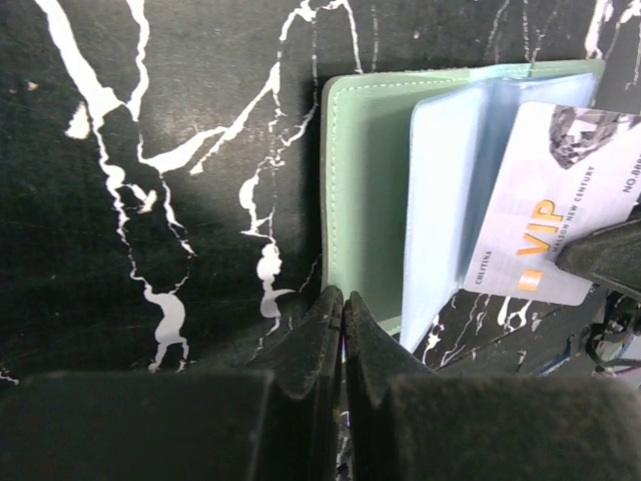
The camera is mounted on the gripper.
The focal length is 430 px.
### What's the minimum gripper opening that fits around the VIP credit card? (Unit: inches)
Close to 2.1 inches.

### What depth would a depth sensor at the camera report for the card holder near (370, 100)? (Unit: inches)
Somewhere near 5.2 inches.

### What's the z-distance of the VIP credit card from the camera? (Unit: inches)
Approximately 6.2 inches.

